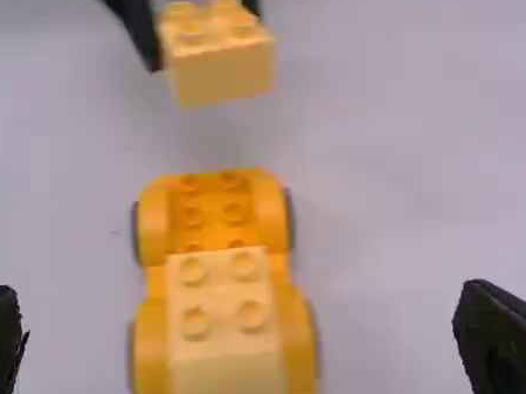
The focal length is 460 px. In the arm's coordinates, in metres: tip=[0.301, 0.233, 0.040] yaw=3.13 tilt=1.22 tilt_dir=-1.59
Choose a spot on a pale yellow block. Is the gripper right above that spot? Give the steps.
Pale yellow block: pixel (227, 358)
Where the gripper would land: (240, 375)
Error right in the picture ≈ -0.004 m
Error up in the picture ≈ 0.004 m
Picture right, in the arm's axes = (cos(yaw), sin(yaw)) = (cos(3.13), sin(3.13)) = (-1.000, 0.012)
Picture up, in the arm's axes = (-sin(yaw), cos(yaw)) = (-0.012, -1.000)
Move = error right * picture right + error up * picture up = -0.004 * (-1.000, 0.012) + 0.004 * (-0.012, -1.000) = (0.004, -0.004) m
Target = tip + move = (0.301, 0.233) + (0.004, -0.004) = (0.305, 0.229) m
Length of the move = sqrt(0.004^2 + (-0.004)^2) = 0.006 m
Lined up (within 0.02 m)? 0.006 < 0.02, so yes
